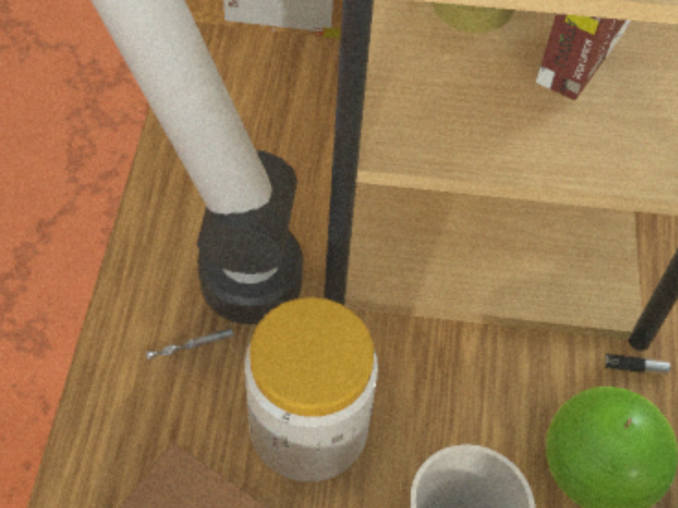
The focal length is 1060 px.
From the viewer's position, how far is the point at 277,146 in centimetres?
87.1

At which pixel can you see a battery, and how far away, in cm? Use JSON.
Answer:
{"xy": [636, 365], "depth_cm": 76.7}

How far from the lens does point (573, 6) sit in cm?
52.2

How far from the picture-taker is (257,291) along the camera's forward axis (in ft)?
2.478

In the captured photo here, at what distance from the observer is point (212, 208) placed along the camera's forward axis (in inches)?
27.15

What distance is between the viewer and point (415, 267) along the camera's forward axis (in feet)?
2.622

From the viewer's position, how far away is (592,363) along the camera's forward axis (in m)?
0.777

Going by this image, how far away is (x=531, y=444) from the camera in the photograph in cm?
74.1

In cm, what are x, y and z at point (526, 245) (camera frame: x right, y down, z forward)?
(14.1, -0.7, 81.4)

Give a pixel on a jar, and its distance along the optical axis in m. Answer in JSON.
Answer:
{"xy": [310, 389], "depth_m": 0.629}

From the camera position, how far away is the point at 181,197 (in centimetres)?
83.9

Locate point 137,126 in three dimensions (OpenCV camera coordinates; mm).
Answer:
(-349, -221, 1815)

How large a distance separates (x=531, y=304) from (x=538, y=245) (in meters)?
0.053

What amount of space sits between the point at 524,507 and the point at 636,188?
0.201m
